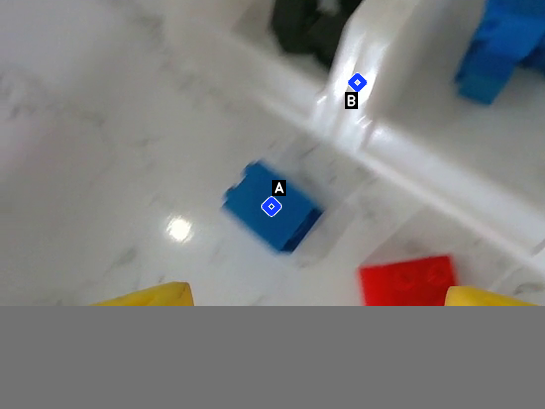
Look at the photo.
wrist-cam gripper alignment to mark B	Right 2 centimeters and up 3 centimeters.
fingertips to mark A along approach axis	10 centimeters.
